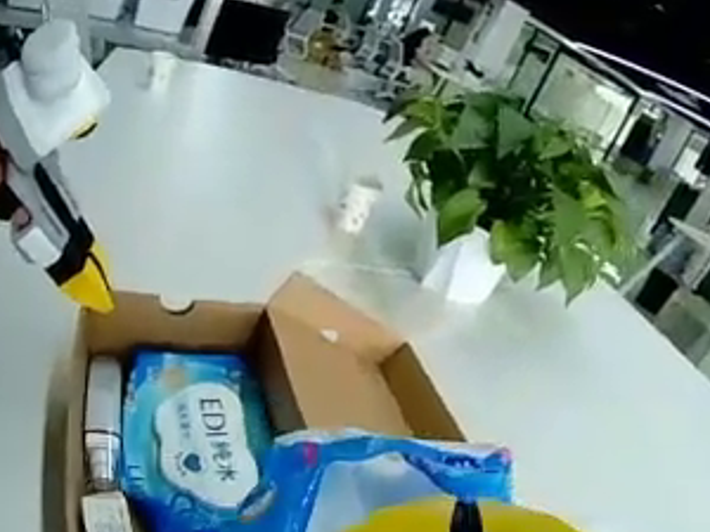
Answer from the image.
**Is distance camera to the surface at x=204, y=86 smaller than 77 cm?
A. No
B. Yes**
A

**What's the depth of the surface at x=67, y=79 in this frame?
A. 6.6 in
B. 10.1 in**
B

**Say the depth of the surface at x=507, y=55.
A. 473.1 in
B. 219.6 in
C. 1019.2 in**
B

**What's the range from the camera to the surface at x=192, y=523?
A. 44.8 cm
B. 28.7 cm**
B

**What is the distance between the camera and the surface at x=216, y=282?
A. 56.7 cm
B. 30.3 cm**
A

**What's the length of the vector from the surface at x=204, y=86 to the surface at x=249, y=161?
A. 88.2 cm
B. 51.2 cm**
B

